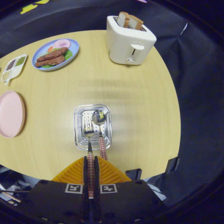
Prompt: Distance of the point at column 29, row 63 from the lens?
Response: 11.1in

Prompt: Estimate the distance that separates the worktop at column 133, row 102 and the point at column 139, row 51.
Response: 7.5in

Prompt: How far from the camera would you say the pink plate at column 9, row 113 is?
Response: 9.3in

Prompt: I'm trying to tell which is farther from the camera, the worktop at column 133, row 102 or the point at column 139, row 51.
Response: the worktop at column 133, row 102

